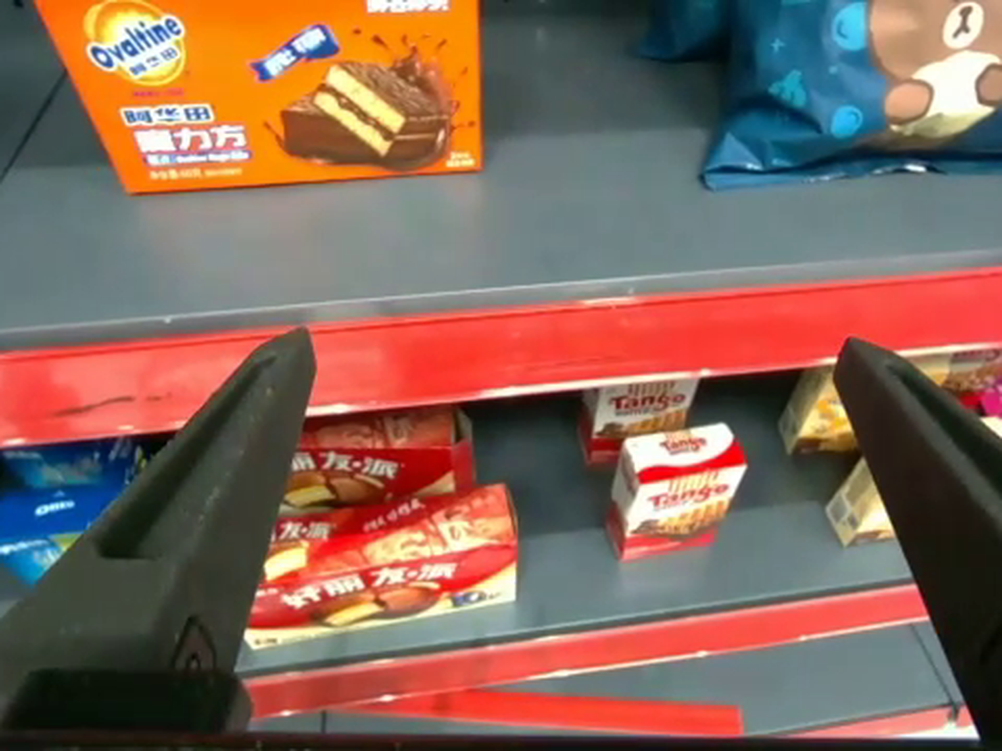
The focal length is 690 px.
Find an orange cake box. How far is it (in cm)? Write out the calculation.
Position in the image: (264, 84)
Edge pixels: (80, 97), (481, 97)
Apparent size = 481 - 80 = 401 px
Real size ≈ 16.9 cm
Depth = focal length × real size / apparent size = 690 × 16.9 / 401 = 29.1 cm
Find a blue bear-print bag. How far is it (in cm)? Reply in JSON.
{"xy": [892, 84], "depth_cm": 30.4}
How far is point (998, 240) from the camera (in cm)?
30.7
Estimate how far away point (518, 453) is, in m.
0.66
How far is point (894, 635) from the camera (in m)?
0.68
